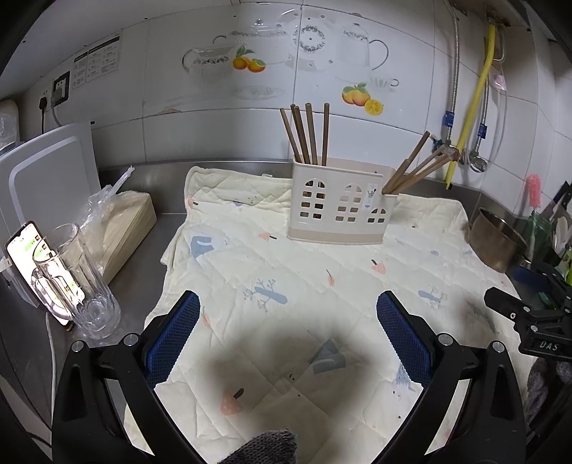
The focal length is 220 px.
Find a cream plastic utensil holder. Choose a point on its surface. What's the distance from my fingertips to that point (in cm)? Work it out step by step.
Where the fingertips would meet: at (287, 288), depth ~ 13.1 cm
Cream plastic utensil holder: at (338, 205), depth ~ 36.5 cm
Ahead = object depth - fingertip depth = 36.5 - 13.1 = 23.4 cm
Right of the fingertips ~ 8.6 cm
Down from the fingertips ~ -7.8 cm
Total distance = sqrt(ahead**2 + right**2 + down**2) = sqrt(23.4**2 + 8.6**2 + (-7.8)**2) = 26.1 cm
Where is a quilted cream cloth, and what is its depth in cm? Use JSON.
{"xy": [289, 345], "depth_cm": 22.8}
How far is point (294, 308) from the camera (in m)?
0.276
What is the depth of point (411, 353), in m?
0.068
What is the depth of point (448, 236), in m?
0.469
